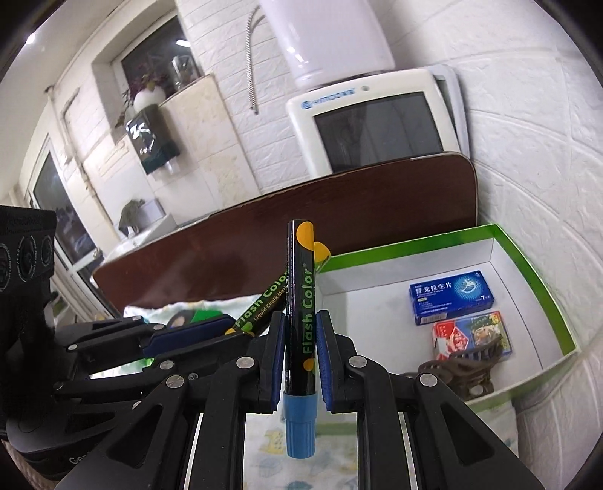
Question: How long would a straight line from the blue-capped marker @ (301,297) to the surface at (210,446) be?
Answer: 8.5 centimeters.

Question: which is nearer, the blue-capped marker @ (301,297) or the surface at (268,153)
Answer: The blue-capped marker @ (301,297).

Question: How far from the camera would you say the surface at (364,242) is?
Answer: 29.4 centimeters.

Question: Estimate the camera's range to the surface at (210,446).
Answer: 4.1 centimeters.

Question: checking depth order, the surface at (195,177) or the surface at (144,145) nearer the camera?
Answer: The surface at (144,145).

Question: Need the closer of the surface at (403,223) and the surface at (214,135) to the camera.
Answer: The surface at (403,223).

